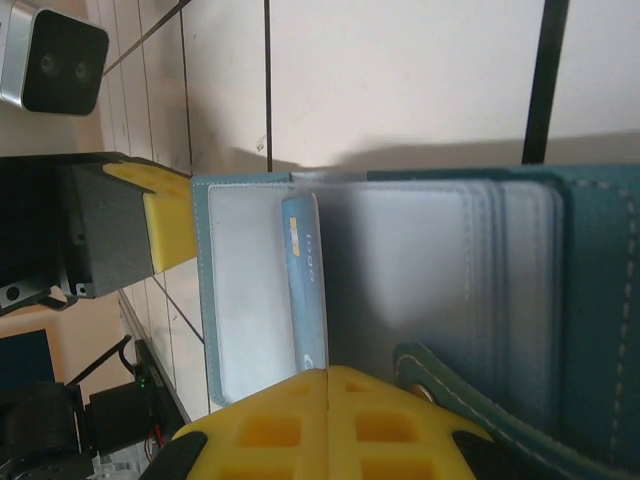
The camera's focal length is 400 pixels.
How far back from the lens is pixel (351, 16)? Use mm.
Approximately 102mm.
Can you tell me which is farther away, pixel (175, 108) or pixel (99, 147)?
Pixel (99, 147).
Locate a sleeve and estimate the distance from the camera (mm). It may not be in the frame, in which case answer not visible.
(410, 270), 89mm
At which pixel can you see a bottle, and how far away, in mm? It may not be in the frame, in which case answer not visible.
not visible
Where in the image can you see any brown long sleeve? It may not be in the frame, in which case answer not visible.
not visible
